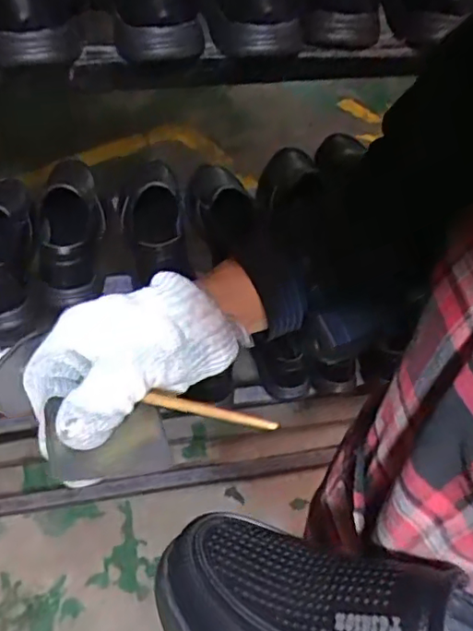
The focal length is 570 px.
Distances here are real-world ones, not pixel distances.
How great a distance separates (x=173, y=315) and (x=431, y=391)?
139mm

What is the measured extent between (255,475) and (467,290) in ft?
3.804

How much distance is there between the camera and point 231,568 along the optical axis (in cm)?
30.9

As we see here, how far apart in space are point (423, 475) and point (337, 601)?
7.4 cm

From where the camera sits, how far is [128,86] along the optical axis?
547 mm

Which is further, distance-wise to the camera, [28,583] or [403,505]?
[28,583]

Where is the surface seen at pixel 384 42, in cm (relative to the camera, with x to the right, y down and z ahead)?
(14.8, -27.2, 56.8)

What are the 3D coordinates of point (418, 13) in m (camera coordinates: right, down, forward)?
(0.175, -0.292, 0.550)

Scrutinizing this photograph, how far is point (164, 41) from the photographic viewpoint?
20.31 inches

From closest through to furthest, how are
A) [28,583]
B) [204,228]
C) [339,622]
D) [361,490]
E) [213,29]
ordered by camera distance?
[339,622] < [361,490] < [213,29] < [204,228] < [28,583]

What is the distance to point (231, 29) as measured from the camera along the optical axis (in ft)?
1.716

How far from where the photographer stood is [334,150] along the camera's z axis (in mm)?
901

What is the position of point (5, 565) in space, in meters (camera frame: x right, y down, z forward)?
(-0.532, 0.573, 1.292)

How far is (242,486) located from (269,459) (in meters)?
0.107

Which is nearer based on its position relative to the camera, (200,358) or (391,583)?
(391,583)

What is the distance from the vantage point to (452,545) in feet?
0.891

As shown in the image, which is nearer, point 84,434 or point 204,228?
point 84,434

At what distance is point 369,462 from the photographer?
37.0 cm

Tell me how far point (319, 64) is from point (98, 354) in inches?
16.17

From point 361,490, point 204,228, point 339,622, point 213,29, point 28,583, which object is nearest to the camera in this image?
point 339,622

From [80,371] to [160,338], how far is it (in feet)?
0.155

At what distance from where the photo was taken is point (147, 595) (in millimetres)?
1225

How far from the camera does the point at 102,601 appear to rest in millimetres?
1220
